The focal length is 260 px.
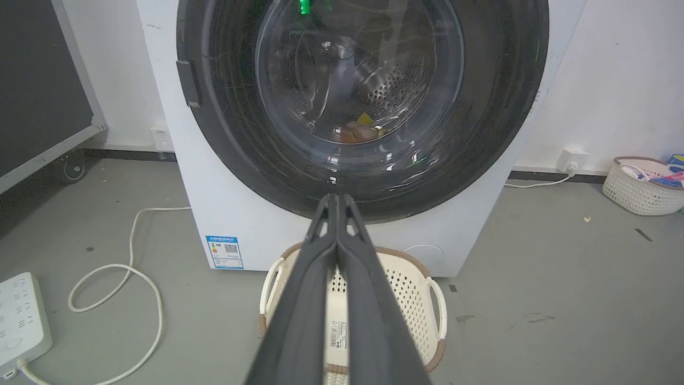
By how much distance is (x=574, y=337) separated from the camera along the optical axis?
57.1cm

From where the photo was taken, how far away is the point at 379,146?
0.479 m

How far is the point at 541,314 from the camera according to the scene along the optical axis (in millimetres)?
617

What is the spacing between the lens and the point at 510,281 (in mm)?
698

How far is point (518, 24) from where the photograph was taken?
31.7 cm

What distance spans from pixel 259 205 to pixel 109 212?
2.174ft

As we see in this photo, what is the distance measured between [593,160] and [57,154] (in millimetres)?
2056

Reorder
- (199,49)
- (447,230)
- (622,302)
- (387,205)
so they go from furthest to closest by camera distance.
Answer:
(622,302)
(447,230)
(387,205)
(199,49)

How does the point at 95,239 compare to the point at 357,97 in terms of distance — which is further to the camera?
the point at 95,239

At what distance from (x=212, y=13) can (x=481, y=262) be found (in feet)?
2.749

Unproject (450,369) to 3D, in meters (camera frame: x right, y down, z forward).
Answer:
(0.222, 0.367, 0.512)

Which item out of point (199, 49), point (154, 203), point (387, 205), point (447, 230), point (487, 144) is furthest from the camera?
point (154, 203)

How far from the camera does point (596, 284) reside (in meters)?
0.696

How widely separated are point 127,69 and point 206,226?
29.95 inches

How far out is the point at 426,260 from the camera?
2.022 ft

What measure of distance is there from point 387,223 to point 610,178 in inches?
45.73

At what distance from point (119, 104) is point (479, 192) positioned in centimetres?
123.9

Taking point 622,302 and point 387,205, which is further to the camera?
point 622,302

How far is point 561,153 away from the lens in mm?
1075

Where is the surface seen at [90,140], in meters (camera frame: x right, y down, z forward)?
(-1.035, -0.193, 1.039)

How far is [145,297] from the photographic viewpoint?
0.595 metres

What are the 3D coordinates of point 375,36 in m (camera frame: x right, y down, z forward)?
(0.053, -0.225, 0.385)

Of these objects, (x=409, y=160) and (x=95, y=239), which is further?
(x=95, y=239)
